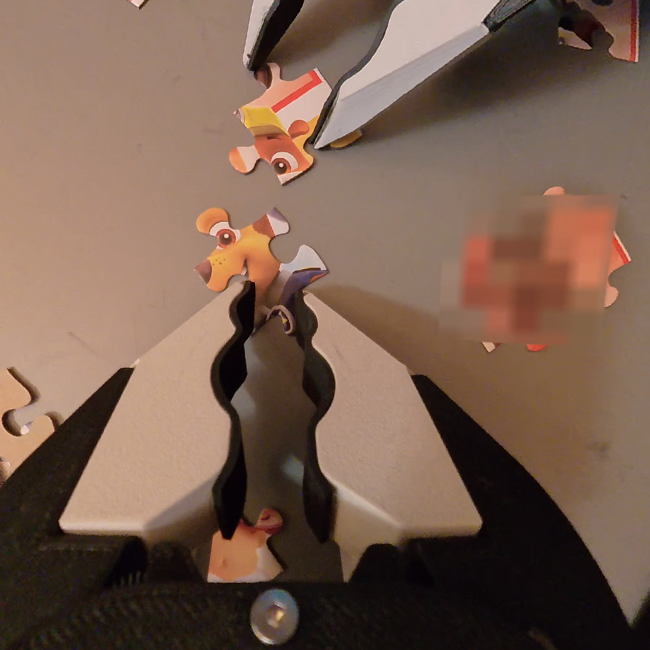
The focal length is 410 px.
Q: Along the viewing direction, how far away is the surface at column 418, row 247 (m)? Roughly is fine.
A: 0.17
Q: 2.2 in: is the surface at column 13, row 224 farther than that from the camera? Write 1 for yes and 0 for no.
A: 1
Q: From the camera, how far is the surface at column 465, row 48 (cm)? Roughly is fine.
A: 12
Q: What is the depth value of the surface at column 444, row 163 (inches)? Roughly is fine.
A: 7
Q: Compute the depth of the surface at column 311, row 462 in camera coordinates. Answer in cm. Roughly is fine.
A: 8
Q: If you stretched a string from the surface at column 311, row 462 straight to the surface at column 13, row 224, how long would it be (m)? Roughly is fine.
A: 0.13
